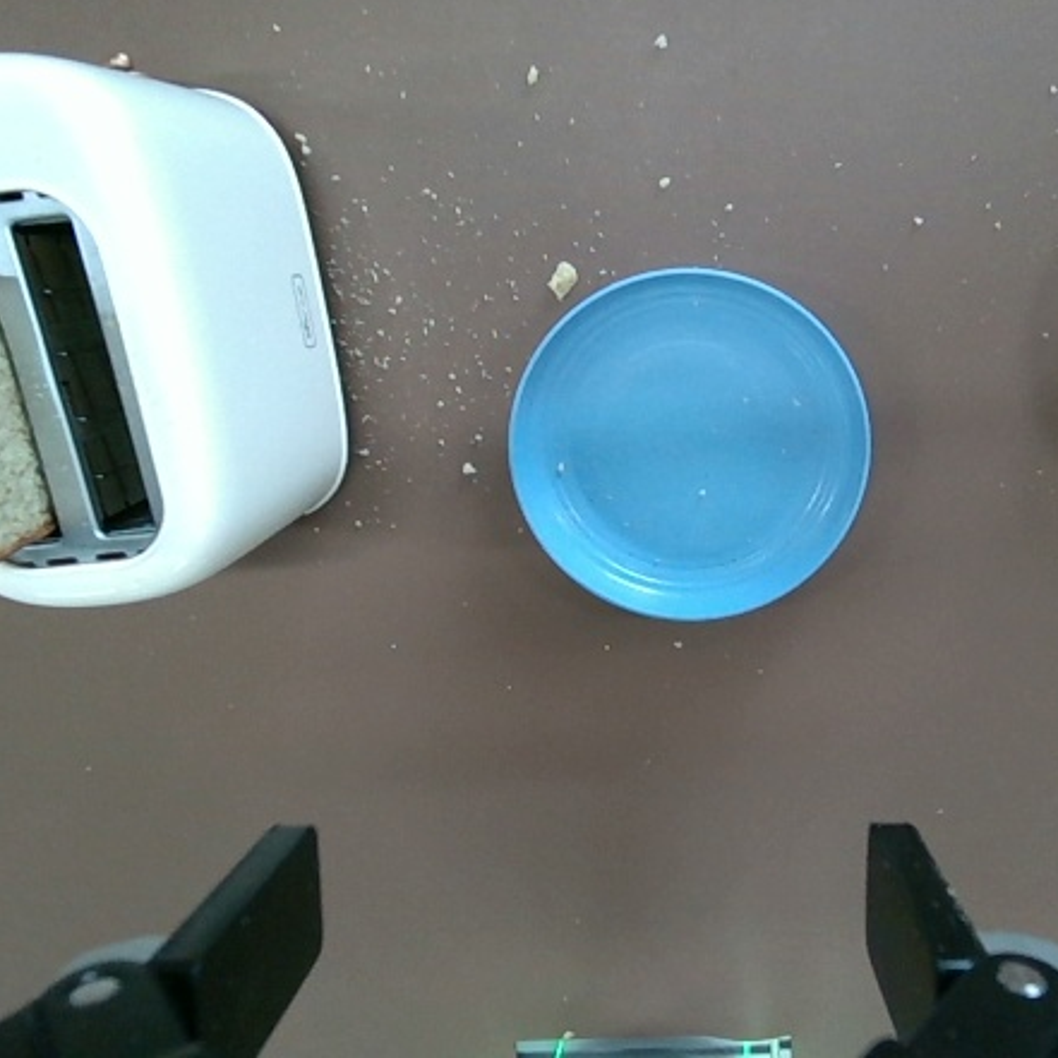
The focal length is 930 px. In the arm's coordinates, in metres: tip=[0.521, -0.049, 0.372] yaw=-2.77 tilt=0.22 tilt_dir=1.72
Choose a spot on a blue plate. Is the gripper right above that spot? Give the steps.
Blue plate: pixel (692, 440)
Spot straight below the gripper: (669, 402)
Error right in the picture ~ 0.013 m
Error up in the picture ~ -0.022 m
Picture right, in the arm's axes = (cos(yaw), sin(yaw)) = (cos(-2.77), sin(-2.77)) = (-0.932, -0.363)
Picture up, in the arm's axes = (-sin(yaw), cos(yaw)) = (0.363, -0.932)
Move = error right * picture right + error up * picture up = 0.013 * (-0.932, -0.363) + (-0.022) * (0.363, -0.932) = (-0.020, 0.016) m
Goal = tip + move = (0.521, -0.049) + (-0.020, 0.016) = (0.501, -0.033) m
Length of the move = sqrt((-0.020)**2 + 0.016**2) = 0.026 m
Lined up (within 0.02 m)? 0.026 >= 0.02, so no
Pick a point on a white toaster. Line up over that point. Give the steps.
White toaster: pixel (214, 291)
Spot straight below the gripper: (669, 402)
Error right in the picture ~ -0.187 m
Error up in the picture ~ 0.075 m
Picture right, in the arm's axes = (cos(yaw), sin(yaw)) = (cos(-2.77), sin(-2.77)) = (-0.932, -0.363)
Picture up, in the arm's axes = (-sin(yaw), cos(yaw)) = (0.363, -0.932)
Move = error right * picture right + error up * picture up = -0.187 * (-0.932, -0.363) + 0.075 * (0.363, -0.932) = (0.202, -0.002) m
Goal = tip + move = (0.521, -0.049) + (0.202, -0.002) = (0.723, -0.051) m
Length of the move = sqrt(0.202**2 + (-0.002)**2) = 0.202 m
Lined up before the move (within 0.02 m)? 0.202 >= 0.02, so no
